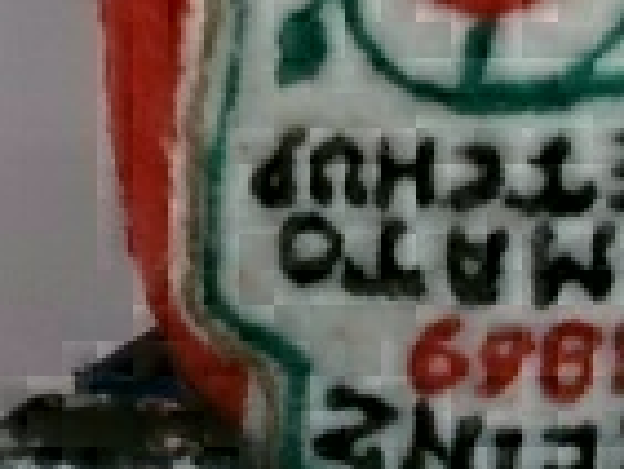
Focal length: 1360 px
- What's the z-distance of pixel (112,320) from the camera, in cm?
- 28.6cm.
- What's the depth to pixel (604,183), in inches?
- I'd say 5.1in.
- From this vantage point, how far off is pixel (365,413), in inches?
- Estimated at 4.9in.
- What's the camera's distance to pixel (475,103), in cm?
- 12.8cm from the camera.
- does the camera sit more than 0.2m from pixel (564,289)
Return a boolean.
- false
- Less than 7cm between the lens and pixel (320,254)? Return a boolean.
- false
